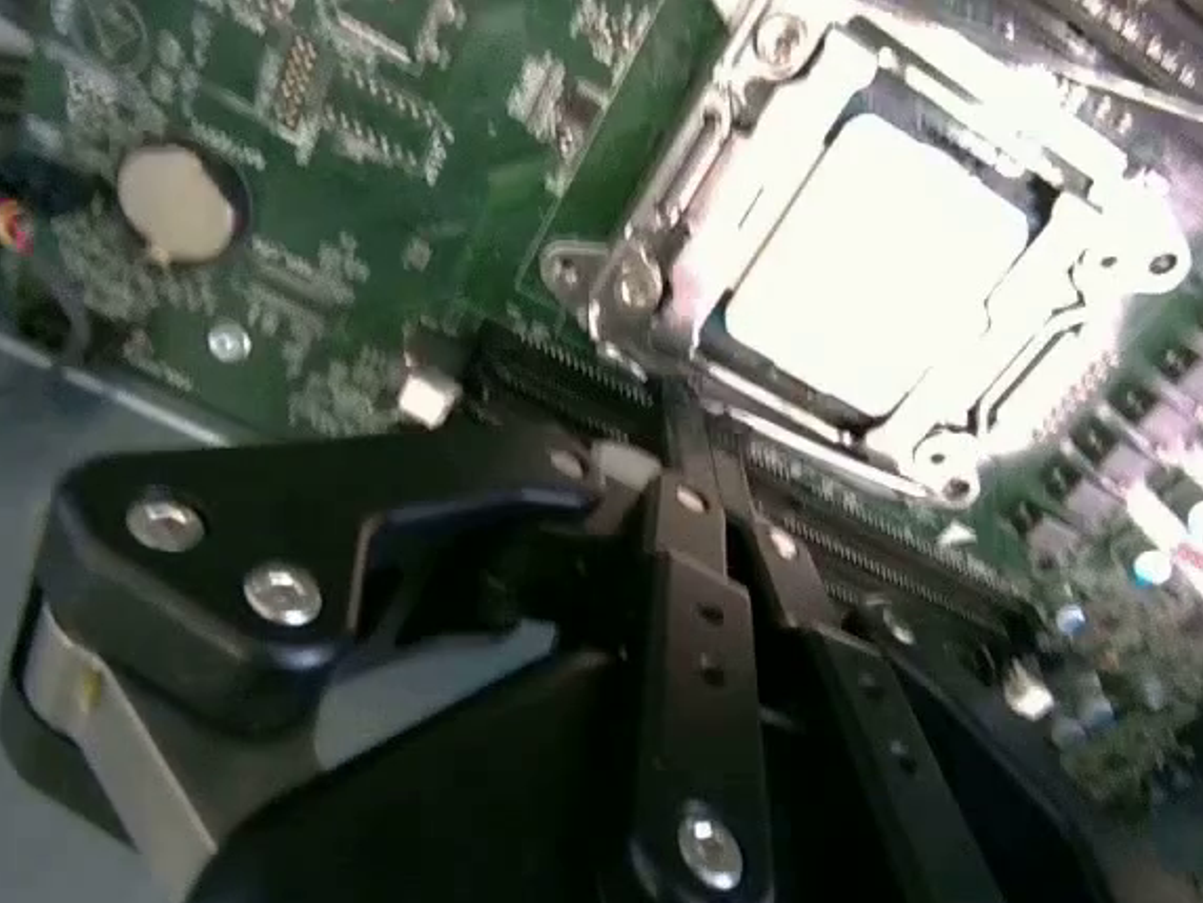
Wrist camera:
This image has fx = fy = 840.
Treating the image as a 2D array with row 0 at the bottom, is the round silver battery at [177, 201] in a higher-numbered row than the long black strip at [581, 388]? Yes
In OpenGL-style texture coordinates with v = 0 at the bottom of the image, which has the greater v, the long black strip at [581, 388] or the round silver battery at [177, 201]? The round silver battery
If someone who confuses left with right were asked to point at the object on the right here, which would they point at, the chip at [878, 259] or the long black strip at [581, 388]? The long black strip
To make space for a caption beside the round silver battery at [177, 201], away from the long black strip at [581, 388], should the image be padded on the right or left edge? Left
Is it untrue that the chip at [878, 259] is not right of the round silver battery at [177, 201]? Yes
